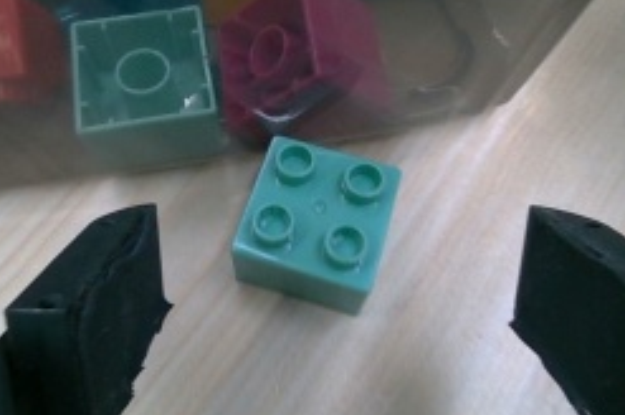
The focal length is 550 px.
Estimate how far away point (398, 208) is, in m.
0.146
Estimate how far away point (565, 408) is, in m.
0.124
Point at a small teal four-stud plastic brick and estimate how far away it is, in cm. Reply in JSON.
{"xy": [315, 221], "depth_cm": 12.2}
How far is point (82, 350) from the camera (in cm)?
6.7
